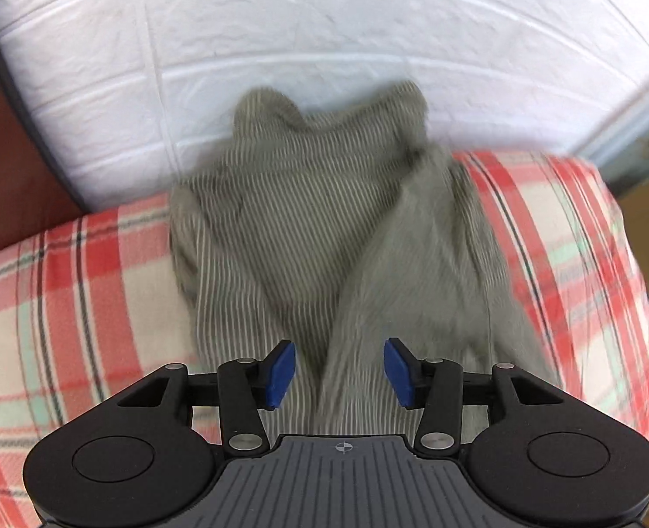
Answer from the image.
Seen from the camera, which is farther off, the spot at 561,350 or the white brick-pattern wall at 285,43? the spot at 561,350
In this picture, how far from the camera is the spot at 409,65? 24.7 cm
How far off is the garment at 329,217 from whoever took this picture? 25.5 cm
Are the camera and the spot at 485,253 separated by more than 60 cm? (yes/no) no
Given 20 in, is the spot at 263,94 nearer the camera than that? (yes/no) yes
